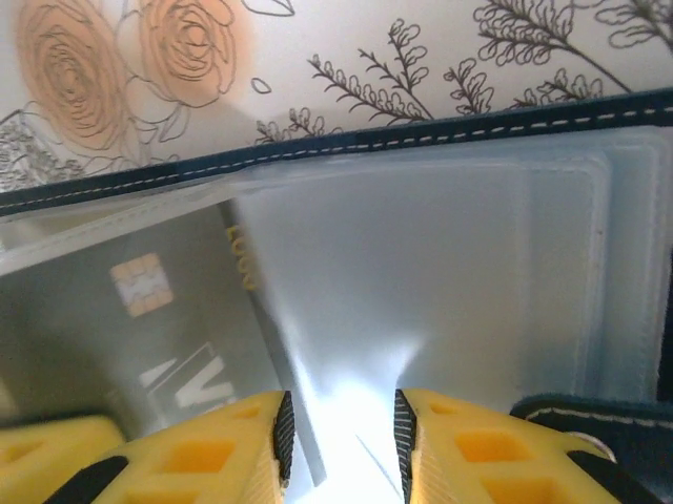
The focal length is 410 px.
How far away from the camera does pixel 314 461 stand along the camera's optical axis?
0.386ft

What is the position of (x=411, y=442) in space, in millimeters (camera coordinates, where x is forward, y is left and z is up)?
(77, -14, -36)

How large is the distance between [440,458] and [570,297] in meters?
0.036

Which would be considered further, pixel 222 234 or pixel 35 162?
pixel 35 162

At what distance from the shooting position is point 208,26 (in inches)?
3.34

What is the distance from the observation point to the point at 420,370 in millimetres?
91

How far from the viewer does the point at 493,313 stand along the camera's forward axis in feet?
0.258

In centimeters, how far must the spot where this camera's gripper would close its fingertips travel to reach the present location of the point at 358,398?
1.0

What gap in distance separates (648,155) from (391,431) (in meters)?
0.080

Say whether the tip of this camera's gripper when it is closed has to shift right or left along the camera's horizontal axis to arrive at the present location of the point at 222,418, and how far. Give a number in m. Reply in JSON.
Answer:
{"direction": "left", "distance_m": 0.023}

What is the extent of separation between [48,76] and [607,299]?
143mm

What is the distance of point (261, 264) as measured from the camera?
3.98 inches

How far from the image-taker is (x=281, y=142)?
3.52 inches

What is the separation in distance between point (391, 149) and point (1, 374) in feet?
0.284

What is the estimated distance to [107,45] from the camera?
98 mm

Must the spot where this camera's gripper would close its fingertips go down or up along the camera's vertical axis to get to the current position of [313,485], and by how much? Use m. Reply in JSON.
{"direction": "down", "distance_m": 0.034}

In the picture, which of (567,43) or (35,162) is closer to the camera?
(567,43)

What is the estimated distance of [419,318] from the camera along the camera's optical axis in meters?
0.086

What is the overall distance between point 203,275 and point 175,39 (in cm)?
5.5

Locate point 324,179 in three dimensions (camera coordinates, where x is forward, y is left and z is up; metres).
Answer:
(0.086, 0.003, 0.015)

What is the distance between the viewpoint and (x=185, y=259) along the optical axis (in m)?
0.104

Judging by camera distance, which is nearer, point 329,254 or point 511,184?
point 511,184

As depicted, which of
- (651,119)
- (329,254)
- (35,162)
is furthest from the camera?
(35,162)

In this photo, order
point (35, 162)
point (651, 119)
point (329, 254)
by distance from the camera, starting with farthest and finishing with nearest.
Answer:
point (35, 162)
point (329, 254)
point (651, 119)

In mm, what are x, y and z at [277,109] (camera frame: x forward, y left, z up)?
(87, 13, 30)

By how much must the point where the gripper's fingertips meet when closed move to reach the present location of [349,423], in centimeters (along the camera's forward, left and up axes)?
(1.3, -0.1, -0.9)

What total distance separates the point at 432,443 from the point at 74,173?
0.125 meters
